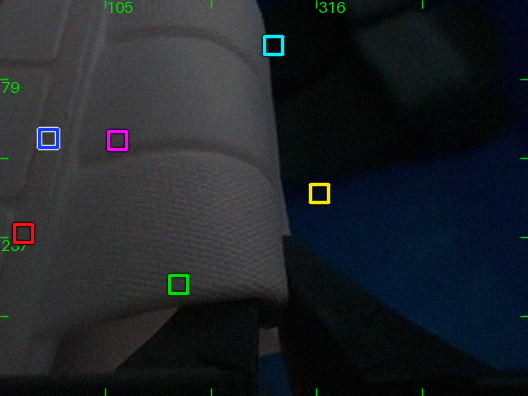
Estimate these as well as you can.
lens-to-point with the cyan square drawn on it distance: 53.8 centimetres.
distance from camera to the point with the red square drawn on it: 8.5 centimetres.
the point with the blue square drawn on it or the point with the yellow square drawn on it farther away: The point with the yellow square drawn on it.
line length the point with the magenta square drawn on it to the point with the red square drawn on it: 2.2 centimetres.
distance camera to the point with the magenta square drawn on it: 8.9 centimetres.
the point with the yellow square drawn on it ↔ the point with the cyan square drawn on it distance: 16.0 centimetres.
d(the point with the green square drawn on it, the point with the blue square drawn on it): 3.7 centimetres.
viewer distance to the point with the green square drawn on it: 7.6 centimetres.
